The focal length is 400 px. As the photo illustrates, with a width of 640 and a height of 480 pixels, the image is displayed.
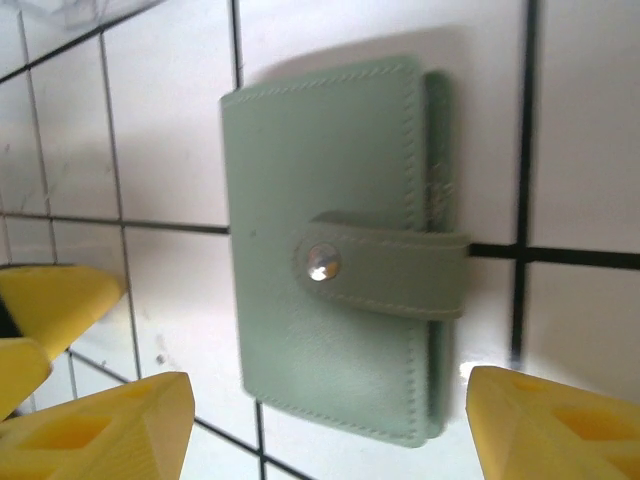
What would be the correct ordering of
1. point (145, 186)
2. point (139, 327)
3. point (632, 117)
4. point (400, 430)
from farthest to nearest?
point (139, 327) → point (145, 186) → point (400, 430) → point (632, 117)

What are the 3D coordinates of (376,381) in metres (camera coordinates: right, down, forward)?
(0.016, 0.039, 0.112)

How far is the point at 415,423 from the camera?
108mm

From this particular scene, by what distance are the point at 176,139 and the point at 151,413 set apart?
5.27 inches

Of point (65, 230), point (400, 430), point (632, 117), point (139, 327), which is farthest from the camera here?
point (65, 230)

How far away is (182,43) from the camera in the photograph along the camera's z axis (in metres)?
0.17

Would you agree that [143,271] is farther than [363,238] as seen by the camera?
Yes

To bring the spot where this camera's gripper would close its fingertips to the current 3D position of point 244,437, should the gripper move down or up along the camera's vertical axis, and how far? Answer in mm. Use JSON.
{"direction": "down", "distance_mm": 54}

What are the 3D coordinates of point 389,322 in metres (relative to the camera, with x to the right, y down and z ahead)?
(0.019, 0.021, 0.106)

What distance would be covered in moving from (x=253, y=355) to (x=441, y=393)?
0.06 metres

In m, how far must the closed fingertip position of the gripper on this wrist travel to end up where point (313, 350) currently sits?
0.03

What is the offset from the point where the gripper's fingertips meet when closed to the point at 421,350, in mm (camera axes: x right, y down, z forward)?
(25, -6, 11)

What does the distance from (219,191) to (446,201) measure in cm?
9.8

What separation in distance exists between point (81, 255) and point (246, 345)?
0.17 metres

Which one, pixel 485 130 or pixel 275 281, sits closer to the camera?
pixel 485 130

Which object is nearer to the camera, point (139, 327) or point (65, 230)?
point (139, 327)

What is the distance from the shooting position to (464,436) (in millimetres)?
116

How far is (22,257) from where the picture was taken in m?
0.32

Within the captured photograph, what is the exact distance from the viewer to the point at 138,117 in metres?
0.19

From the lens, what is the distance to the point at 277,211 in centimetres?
12.1

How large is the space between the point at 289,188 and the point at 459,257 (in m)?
0.05

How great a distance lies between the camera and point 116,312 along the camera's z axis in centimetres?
23.7

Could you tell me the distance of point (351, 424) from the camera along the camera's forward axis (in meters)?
0.12

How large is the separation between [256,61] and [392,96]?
0.07 metres

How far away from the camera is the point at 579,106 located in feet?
0.29

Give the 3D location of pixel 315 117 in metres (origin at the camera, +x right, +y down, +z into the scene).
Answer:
(-0.001, -0.035, 0.109)

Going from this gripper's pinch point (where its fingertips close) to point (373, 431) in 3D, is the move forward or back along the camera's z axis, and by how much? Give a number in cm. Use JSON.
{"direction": "forward", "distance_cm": 2.2}
